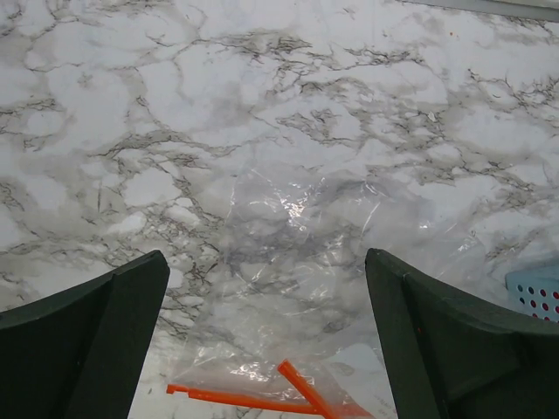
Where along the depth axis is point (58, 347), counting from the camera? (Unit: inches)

3.0 inches

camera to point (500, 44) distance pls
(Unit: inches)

17.3 inches

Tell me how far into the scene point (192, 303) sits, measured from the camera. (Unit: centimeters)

36.1 centimeters

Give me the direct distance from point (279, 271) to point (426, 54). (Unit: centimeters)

32.2 centimeters

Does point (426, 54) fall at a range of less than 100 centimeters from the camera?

yes

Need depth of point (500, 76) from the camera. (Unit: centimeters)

43.5 centimeters

